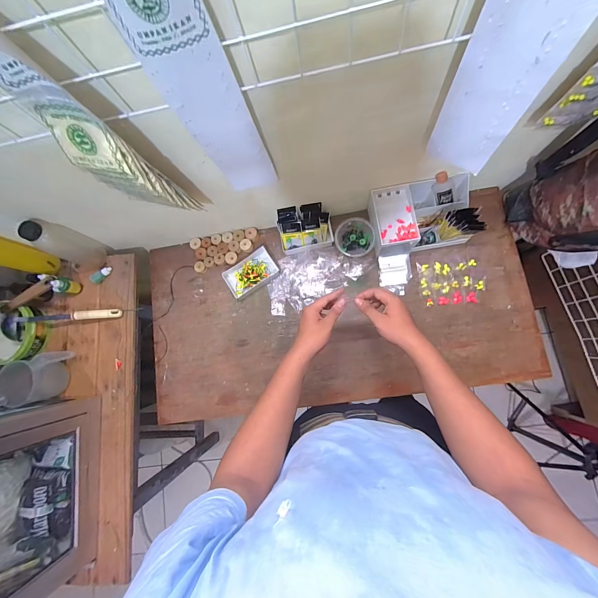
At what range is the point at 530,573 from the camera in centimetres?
20.3

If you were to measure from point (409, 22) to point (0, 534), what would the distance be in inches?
43.51

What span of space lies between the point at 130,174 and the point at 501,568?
1.876 ft

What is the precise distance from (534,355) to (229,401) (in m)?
0.766

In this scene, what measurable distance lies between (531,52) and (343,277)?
20.62 inches

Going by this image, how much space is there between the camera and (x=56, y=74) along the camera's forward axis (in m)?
0.332

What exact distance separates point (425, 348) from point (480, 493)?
242 mm

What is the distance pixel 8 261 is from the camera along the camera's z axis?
68.8cm

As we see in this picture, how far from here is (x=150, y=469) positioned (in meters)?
1.314

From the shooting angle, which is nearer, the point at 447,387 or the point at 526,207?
the point at 447,387

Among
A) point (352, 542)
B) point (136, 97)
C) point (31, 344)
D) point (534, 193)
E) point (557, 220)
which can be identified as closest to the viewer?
point (352, 542)

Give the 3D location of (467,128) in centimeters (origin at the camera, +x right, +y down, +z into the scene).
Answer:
(25.3, -25.6, 43.3)

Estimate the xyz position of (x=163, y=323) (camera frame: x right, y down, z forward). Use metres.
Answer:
(-0.382, 0.070, 0.817)

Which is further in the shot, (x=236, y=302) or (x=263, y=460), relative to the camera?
(x=236, y=302)

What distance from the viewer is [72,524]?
0.625 m

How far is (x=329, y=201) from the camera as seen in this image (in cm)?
73.5

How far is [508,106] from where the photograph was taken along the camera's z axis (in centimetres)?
37.4

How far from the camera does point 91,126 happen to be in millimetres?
360

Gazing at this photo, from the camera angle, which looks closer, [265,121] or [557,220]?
[265,121]

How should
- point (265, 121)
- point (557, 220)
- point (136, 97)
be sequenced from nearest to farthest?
1. point (136, 97)
2. point (265, 121)
3. point (557, 220)

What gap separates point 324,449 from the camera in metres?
0.400

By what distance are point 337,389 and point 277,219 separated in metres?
0.467

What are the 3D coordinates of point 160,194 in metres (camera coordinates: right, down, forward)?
(-0.227, -0.171, 0.475)
